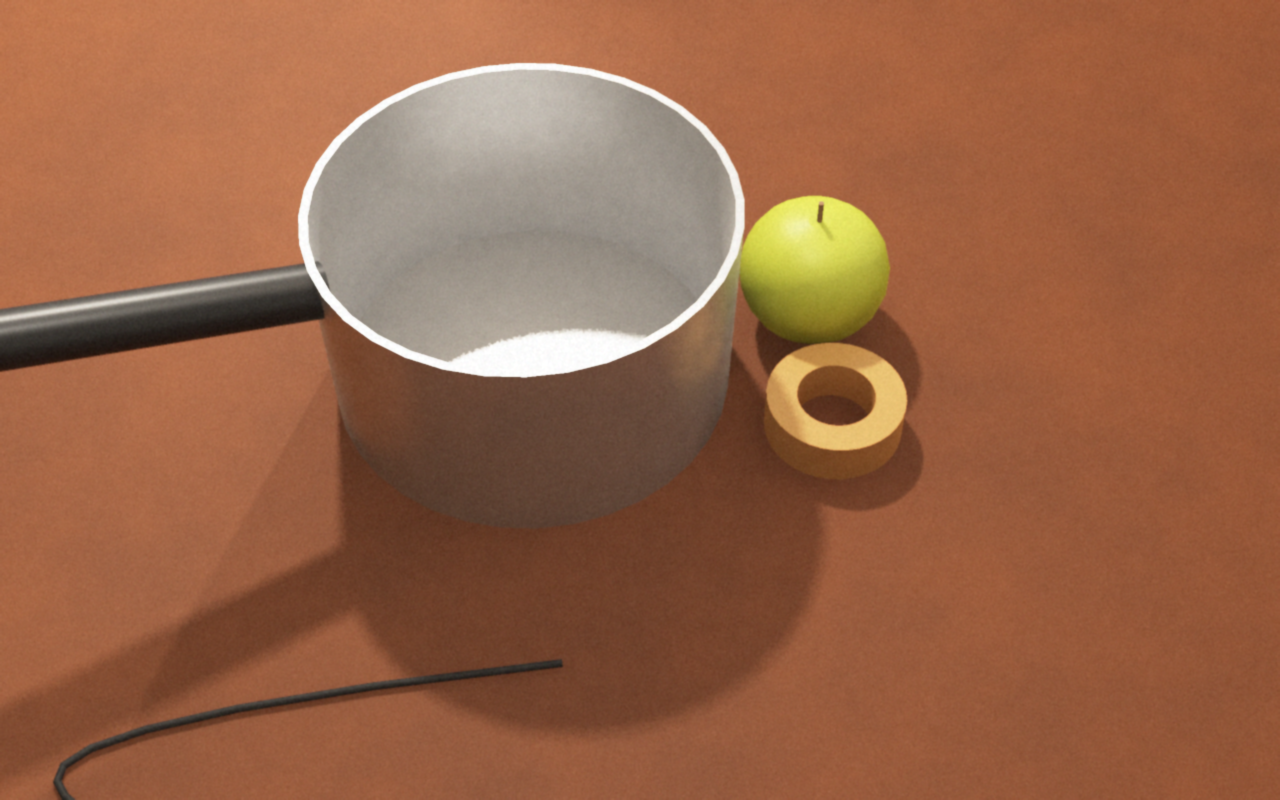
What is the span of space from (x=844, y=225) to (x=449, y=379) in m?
0.191

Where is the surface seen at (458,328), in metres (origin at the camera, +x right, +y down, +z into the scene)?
(-0.078, -0.031, 0.774)

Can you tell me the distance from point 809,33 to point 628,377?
321 mm

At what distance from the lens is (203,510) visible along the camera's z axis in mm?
716

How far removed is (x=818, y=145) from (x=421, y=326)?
0.214 meters

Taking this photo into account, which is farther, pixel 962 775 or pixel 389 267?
pixel 389 267

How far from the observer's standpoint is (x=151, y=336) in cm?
64.7

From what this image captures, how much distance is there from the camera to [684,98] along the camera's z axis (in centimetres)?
87.5

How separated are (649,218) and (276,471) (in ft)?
0.633

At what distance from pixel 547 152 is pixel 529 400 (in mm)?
168

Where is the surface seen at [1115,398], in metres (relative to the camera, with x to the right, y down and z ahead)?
(0.199, -0.001, 0.754)

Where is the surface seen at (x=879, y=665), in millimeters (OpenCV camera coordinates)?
(89, 99, 671)

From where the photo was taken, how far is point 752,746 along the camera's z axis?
650 mm

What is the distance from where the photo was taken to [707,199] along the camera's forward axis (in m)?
0.737

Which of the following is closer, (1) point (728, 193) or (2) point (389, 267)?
(1) point (728, 193)

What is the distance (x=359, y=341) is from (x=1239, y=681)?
0.347 meters

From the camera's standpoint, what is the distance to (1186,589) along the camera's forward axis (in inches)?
27.30

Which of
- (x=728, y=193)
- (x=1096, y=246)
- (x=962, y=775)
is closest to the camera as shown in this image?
(x=962, y=775)

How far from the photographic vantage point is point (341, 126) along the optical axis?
33.94 inches

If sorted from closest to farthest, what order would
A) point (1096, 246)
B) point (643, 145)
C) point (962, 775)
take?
point (962, 775) → point (643, 145) → point (1096, 246)

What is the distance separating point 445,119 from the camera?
0.753 metres

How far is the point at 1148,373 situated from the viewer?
0.763 metres

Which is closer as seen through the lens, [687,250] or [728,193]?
[728,193]
